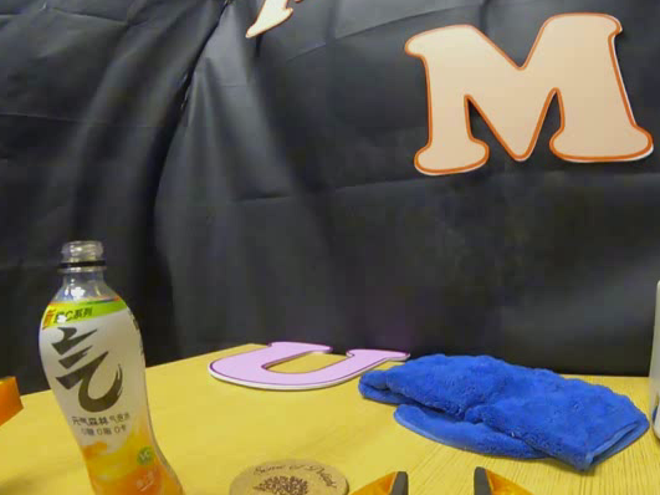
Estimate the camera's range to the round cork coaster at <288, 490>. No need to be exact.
Depth: 26 centimetres.
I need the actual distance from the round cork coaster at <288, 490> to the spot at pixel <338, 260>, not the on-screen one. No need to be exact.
Roughly 56 centimetres.
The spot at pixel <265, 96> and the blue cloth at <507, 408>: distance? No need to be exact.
Somewhere around 93 centimetres.
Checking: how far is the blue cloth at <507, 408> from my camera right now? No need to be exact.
Depth: 34 centimetres.
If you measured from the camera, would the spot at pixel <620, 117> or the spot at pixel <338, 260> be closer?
The spot at pixel <620, 117>, by the look of it.
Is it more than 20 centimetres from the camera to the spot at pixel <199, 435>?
yes
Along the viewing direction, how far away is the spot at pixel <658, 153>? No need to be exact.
Looks like 42 centimetres.
